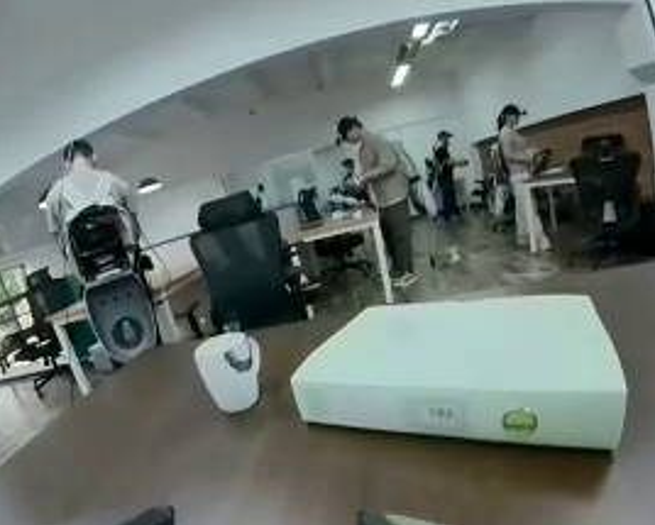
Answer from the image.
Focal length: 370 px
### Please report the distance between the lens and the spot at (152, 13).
263.2 cm.

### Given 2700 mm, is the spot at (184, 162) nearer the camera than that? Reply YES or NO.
NO.

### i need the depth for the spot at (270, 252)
202.6 cm.

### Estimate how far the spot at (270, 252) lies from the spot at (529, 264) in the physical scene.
249.0 cm.

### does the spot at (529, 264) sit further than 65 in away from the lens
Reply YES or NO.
YES.

